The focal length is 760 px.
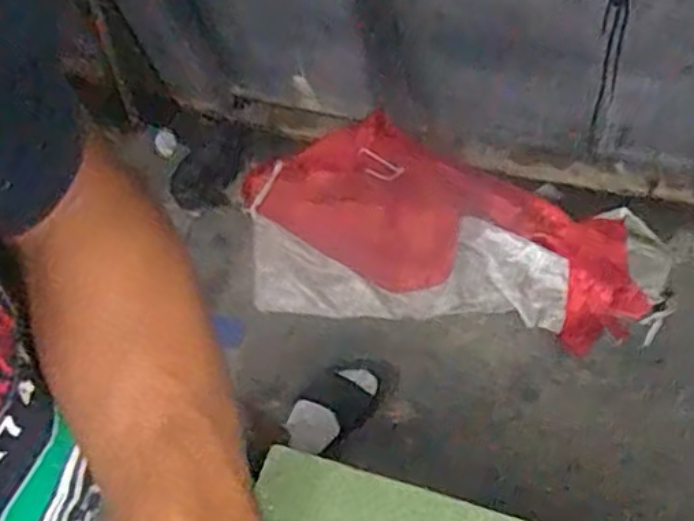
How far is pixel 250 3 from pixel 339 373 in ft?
2.264

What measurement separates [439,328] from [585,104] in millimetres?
485

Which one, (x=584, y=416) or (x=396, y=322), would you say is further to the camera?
(x=396, y=322)

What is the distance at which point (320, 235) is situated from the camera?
152.3 cm

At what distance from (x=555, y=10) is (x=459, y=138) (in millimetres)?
358

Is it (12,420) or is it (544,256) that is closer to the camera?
(12,420)

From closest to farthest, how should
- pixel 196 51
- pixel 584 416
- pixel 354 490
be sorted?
pixel 354 490
pixel 584 416
pixel 196 51

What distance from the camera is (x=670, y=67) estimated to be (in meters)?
1.224

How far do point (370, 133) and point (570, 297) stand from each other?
1.674ft

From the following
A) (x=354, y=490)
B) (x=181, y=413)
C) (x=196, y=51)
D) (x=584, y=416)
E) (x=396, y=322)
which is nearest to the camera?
(x=181, y=413)

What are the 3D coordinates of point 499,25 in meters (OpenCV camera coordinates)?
(0.255, -0.388, 1.264)

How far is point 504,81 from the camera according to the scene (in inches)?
53.66

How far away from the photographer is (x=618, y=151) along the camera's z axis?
1.411 m

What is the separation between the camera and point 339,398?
1.362 meters

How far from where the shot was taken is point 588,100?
1.337 m

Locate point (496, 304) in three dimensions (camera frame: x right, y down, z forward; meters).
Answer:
(0.282, 0.082, 1.405)

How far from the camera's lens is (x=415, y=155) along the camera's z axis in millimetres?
1511

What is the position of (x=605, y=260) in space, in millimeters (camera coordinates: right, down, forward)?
(489, 0, 1395)

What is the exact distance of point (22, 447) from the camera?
34.3 centimetres

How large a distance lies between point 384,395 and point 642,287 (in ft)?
1.709

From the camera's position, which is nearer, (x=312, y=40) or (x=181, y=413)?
(x=181, y=413)

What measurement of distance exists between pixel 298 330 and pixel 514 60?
62.7cm

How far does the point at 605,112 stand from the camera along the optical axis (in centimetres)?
134.7
